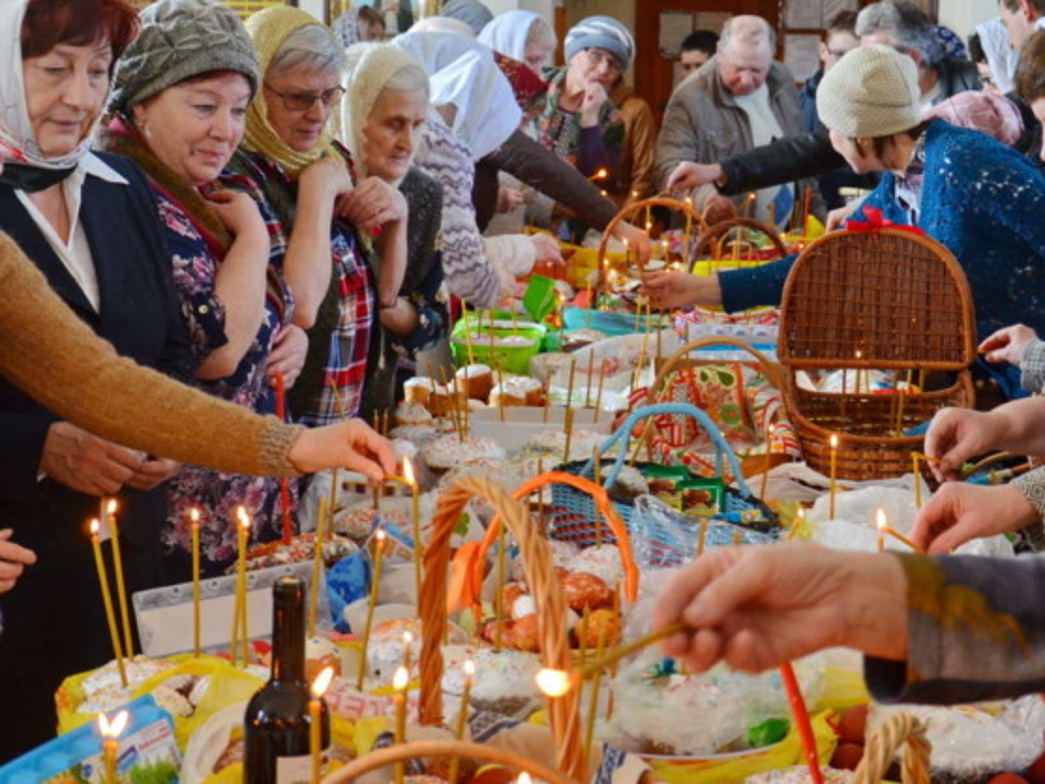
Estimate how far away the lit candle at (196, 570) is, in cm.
193.5
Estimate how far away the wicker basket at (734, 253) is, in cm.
606.1
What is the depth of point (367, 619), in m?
1.958
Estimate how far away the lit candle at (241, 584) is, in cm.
191.3
